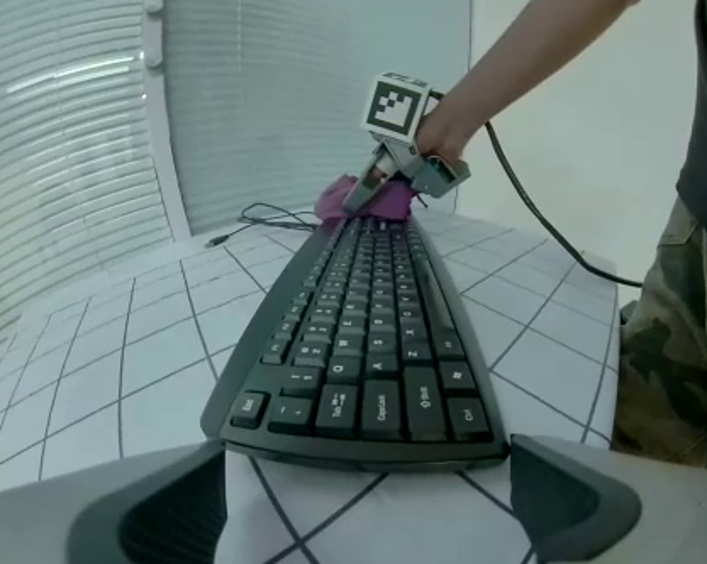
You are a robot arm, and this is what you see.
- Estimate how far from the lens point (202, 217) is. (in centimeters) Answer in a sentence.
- The depth of point (202, 217) is 50.9 centimeters.
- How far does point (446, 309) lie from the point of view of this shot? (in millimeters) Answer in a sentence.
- The depth of point (446, 309) is 170 millimeters.
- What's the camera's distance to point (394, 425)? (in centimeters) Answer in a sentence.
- The camera sees point (394, 425) at a depth of 8.9 centimeters.
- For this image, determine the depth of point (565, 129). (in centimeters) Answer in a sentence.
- The z-distance from the camera to point (565, 129) is 61.0 centimeters.
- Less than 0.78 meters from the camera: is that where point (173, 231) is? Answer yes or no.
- yes
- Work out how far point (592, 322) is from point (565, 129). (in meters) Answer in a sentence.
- The estimated distance from point (565, 129) to point (592, 322) is 0.824 meters.
